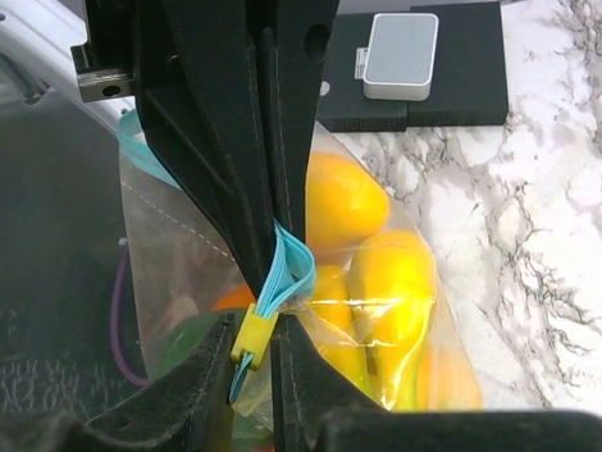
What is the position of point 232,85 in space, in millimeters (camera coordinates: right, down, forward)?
(-17, -36, 129)

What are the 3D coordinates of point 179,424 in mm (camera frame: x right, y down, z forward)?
(-17, 28, 69)

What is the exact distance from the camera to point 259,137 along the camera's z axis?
5.48 inches

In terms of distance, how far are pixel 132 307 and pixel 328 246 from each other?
1.161ft

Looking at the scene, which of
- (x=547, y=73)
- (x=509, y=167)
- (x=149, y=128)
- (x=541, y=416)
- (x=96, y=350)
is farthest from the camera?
(x=547, y=73)

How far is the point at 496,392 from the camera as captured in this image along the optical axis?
0.414 meters

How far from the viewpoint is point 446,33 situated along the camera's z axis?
0.579 m

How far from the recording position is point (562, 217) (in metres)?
0.481

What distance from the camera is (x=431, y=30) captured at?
21.93 inches

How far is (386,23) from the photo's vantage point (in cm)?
57.0

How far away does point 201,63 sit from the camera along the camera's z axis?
0.124 metres

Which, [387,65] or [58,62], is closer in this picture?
[58,62]

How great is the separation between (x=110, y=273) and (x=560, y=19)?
0.579 metres

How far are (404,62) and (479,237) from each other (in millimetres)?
201

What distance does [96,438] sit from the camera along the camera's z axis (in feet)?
0.126

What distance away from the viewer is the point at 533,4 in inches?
24.32

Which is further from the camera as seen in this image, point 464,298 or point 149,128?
point 464,298

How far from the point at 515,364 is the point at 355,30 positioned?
0.407m

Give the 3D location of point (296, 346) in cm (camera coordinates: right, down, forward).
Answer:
(-0.1, 2.8, 11.3)

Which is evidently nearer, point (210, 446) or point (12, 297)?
point (210, 446)

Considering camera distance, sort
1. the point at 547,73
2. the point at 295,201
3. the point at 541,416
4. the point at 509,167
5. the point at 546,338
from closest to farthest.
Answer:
the point at 541,416 < the point at 295,201 < the point at 546,338 < the point at 509,167 < the point at 547,73

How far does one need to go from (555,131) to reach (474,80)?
9.7 centimetres

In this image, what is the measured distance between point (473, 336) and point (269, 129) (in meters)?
0.360
